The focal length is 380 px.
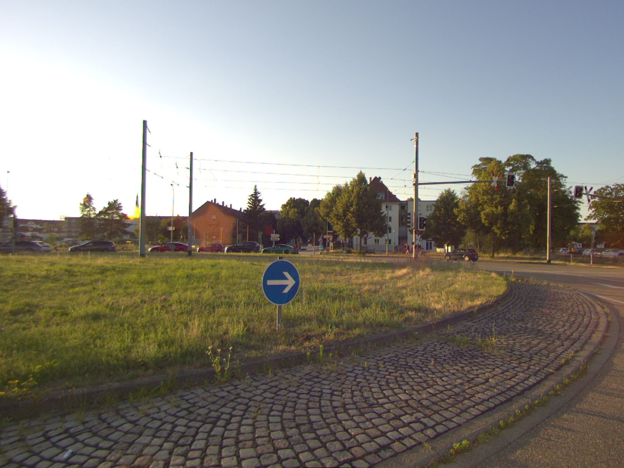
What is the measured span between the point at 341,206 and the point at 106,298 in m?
51.9

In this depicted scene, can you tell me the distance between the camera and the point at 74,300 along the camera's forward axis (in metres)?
6.84

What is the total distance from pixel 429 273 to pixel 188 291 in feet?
30.5

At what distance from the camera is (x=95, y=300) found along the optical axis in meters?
6.56

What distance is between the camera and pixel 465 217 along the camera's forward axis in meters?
47.1

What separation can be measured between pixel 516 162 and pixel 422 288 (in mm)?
50472

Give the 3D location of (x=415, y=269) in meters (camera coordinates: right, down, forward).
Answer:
(4.40, 1.43, 16.10)

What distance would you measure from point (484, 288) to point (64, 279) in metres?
10.9

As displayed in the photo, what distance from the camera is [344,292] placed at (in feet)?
27.4

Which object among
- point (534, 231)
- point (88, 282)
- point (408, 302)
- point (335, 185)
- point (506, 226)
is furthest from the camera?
point (335, 185)

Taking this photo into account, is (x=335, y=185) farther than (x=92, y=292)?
Yes

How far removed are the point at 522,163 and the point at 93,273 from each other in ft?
167

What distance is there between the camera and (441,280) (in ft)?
39.0

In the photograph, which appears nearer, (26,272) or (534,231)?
(26,272)

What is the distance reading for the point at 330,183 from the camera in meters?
70.1

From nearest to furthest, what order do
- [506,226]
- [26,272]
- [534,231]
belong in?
[26,272] → [506,226] → [534,231]

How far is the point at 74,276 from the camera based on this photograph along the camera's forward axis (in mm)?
10357

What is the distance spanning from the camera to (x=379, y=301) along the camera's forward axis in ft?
24.3

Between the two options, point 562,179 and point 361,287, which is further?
point 562,179

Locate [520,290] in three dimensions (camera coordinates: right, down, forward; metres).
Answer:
(6.01, 1.56, 10.88)

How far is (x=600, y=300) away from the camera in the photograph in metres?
9.86

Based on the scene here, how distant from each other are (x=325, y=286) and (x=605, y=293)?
8.87 m

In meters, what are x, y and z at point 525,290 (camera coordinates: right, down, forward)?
(6.07, 1.55, 10.68)
